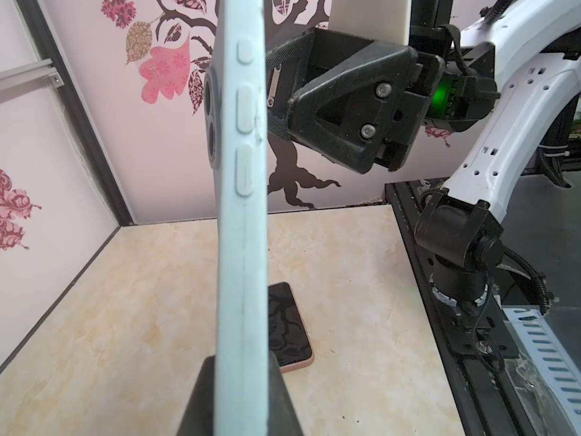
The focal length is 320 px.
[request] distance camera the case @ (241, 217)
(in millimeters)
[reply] approx. 67 mm
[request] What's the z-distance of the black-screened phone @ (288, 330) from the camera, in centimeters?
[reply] approx. 50 cm
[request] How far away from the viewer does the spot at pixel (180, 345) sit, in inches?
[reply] approx. 20 in
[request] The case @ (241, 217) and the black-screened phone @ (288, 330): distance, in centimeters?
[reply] approx. 46 cm
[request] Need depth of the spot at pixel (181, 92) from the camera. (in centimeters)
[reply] approx. 70 cm
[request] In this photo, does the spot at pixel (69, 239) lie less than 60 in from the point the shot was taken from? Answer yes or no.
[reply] yes
